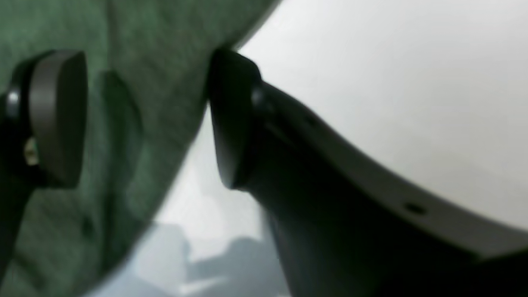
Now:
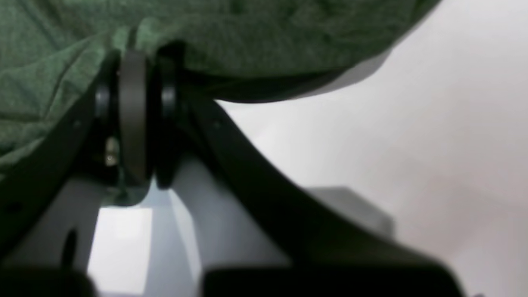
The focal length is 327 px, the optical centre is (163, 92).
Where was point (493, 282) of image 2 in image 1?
out of view
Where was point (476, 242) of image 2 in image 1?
out of view
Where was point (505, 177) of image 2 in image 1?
out of view
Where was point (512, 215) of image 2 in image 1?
out of view
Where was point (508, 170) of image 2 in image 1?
out of view
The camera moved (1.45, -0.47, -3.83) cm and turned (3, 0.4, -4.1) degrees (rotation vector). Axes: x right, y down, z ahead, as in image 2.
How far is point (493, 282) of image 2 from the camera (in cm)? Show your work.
Same point in image 1: out of view, so can't triangulate
Depth ≈ 11.0 cm
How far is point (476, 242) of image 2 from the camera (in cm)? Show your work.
Same point in image 1: out of view, so can't triangulate
Depth ≈ 11.2 cm
